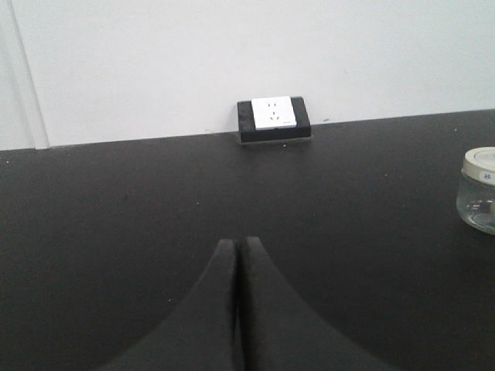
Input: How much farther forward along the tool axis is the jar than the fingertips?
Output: about 268 millimeters
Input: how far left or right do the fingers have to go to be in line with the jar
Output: right: 260 millimeters
